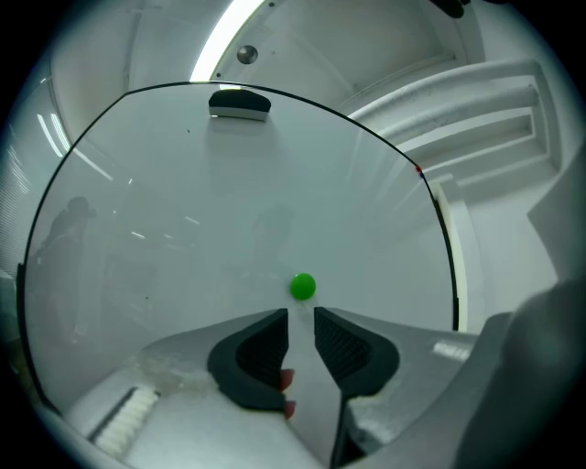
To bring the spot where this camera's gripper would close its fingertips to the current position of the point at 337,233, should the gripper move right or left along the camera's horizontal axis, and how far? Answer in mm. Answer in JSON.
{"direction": "right", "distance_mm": 51}

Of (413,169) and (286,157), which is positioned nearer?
(286,157)

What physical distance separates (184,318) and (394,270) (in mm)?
305

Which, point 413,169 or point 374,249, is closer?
point 374,249

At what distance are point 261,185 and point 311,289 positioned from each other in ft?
0.472

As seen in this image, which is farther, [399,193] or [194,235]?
[399,193]

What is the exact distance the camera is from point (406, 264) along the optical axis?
23.0 centimetres

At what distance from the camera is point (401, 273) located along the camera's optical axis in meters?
0.217

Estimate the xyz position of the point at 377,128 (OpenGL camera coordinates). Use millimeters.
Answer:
(442, 583, -567)

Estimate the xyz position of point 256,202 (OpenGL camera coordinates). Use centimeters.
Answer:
(-4.8, 4.2, -16.4)

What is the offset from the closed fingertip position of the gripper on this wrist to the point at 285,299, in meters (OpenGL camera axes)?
(-0.019, -0.015, -0.033)

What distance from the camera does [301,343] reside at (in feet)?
0.434

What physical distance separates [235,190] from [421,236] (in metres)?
0.423

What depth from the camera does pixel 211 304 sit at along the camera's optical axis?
0.383 feet

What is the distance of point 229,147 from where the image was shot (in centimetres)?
17.6

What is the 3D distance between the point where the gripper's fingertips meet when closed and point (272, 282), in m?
0.047

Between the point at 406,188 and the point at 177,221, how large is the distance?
0.519m

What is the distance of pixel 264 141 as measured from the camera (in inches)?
7.86

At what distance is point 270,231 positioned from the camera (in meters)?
0.160

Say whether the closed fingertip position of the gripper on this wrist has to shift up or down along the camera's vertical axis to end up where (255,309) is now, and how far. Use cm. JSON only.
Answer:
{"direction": "down", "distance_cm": 2.1}

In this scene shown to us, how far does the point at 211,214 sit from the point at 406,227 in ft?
1.214

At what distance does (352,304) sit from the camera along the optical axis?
0.547ft

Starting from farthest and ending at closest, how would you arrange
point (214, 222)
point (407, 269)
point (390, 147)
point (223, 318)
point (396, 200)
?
point (390, 147) → point (396, 200) → point (407, 269) → point (214, 222) → point (223, 318)

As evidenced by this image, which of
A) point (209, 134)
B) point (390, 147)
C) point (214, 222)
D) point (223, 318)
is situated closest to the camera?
point (223, 318)

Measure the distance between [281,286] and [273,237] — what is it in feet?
0.182

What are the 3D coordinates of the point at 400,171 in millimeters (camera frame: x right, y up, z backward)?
(331, 205, -351)

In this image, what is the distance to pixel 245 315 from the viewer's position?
4.90 inches
